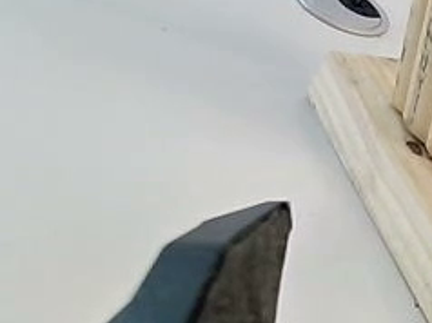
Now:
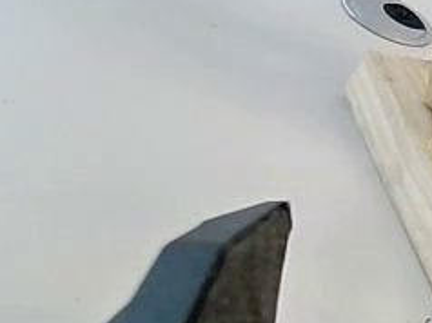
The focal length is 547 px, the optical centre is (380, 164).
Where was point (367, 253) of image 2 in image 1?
[345, 264]
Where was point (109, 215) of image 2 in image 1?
[79, 253]
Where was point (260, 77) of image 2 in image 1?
[219, 83]
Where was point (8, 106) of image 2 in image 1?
out of view
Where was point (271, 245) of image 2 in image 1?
on the gripper
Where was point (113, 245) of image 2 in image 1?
[87, 286]
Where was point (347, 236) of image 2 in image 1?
[324, 249]
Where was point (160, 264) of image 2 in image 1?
on the gripper
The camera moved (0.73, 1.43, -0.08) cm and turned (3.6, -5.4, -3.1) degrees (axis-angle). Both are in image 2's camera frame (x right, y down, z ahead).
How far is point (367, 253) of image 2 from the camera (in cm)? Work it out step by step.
Match in image 1: (345, 264)
Lens distortion: small
With the camera's turn undone = (345, 264) rotated by (-3.6, 5.4, 3.1) degrees = (390, 299)
Parallax in y = 299 − 253 = 46 px
Pixels from centre = 299 − 164 = 135 px
Depth = (focal length × move down − pixels from centre × move ahead) ÷ parallax = (547 × 1.43 − 135 × (-0.08)) ÷ 46 = (782.21 − (-10.8)) ÷ 46 = 793.01 ÷ 46 = 17.2 cm
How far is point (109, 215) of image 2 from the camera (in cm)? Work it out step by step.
Match in image 1: (79, 253)
Lens distortion: small
With the camera's turn undone = (79, 253) rotated by (-3.6, 5.4, 3.1) degrees = (135, 269)
Parallax in y = 269 − 215 = 54 px
Pixels from centre = 269 − 164 = 105 px
Depth = (focal length × move down − pixels from centre × move ahead) ÷ parallax = (547 × 1.43 − 105 × (-0.08)) ÷ 54 = (782.21 − (-8.4)) ÷ 54 = 790.61 ÷ 54 = 14.6 cm
